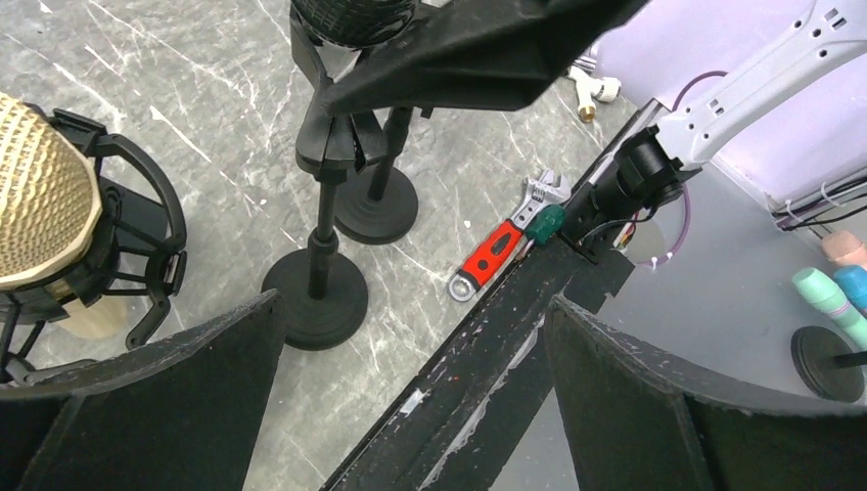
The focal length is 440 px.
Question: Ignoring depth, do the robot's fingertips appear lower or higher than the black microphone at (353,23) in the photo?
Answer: lower

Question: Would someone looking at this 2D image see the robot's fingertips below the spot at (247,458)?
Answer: no

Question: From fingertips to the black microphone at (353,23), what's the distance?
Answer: 10.5 cm

